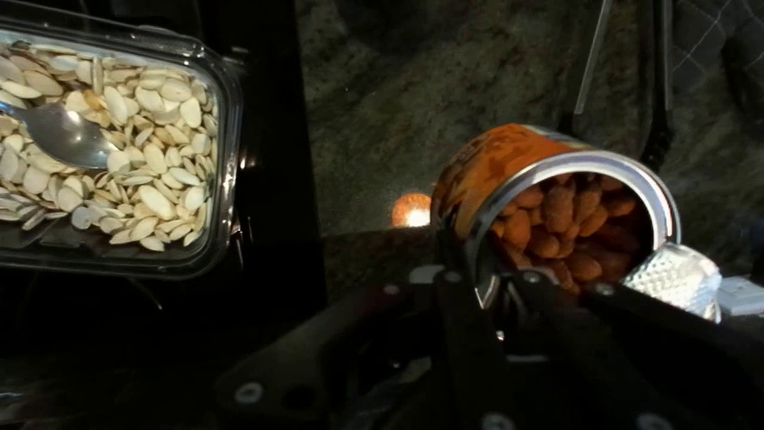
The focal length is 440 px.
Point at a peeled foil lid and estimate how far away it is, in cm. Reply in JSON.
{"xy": [677, 276], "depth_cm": 15.6}
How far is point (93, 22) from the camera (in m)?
0.235
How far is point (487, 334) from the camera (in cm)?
9.5
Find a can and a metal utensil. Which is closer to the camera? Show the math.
Can: at (518, 154), depth ≈ 16.2 cm
Metal utensil: at (67, 136), depth ≈ 26.4 cm
Compare the depths: 16.2 < 26.4
Closer: can
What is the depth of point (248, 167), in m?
0.370
